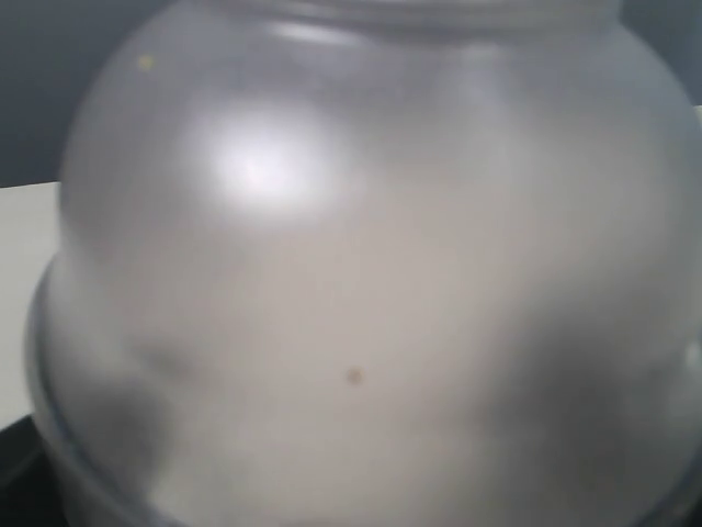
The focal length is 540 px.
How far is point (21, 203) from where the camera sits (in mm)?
399

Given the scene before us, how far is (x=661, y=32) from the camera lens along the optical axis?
95.9 centimetres

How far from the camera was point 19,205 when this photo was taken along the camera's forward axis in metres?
0.396

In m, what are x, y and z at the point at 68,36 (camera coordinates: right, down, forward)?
(-0.336, -0.242, 0.654)

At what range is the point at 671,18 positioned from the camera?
0.955 m

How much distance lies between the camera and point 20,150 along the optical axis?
706mm

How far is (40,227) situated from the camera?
37.3 centimetres

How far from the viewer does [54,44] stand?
0.656m

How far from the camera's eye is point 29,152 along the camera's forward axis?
711mm

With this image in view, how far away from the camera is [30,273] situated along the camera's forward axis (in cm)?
32.8
